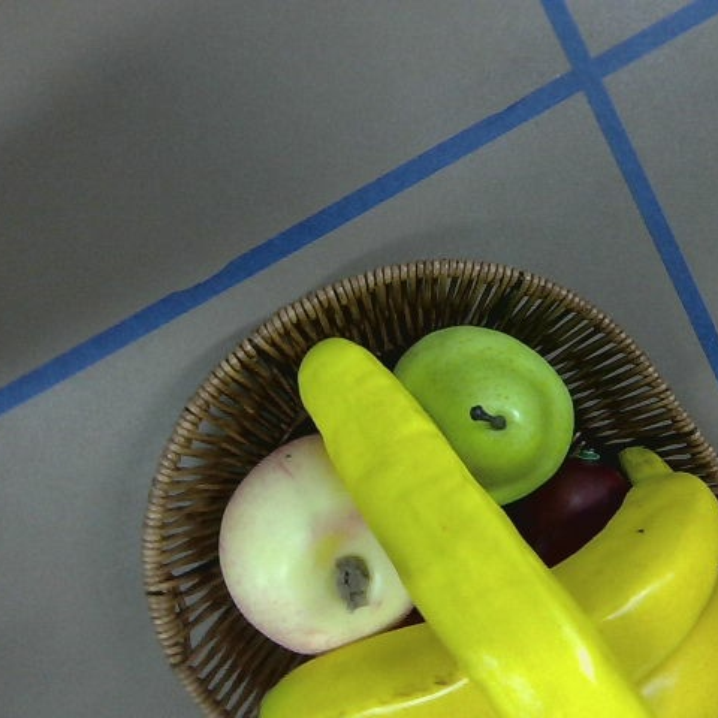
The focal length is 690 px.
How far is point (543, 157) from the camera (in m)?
0.277
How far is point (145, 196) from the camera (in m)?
0.264
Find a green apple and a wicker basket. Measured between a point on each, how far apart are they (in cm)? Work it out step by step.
Green apple: pixel (495, 397), depth ≈ 22.9 cm
Wicker basket: pixel (246, 410), depth ≈ 25.9 cm
Difference in the image plane ≈ 8.9 cm
Depth difference = 25.9 - 22.9 = 3.0 cm
Distance = sqrt(difference in the image plane^2 + depth difference^2) = sqrt(8.9^2 + 3.0^2) = 9.4 cm
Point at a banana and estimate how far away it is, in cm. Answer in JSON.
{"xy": [691, 687], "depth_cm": 18.8}
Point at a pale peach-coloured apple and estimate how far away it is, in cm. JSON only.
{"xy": [308, 575], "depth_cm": 21.2}
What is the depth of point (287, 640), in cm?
21.8
